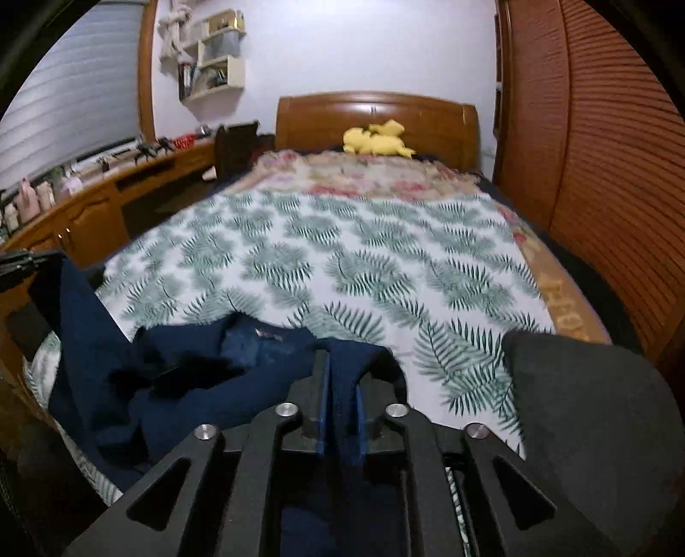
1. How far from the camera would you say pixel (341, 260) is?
526 millimeters
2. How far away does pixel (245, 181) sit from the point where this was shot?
1184 millimeters
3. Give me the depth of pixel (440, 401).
262 millimeters
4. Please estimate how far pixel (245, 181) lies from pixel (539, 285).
1246 millimeters
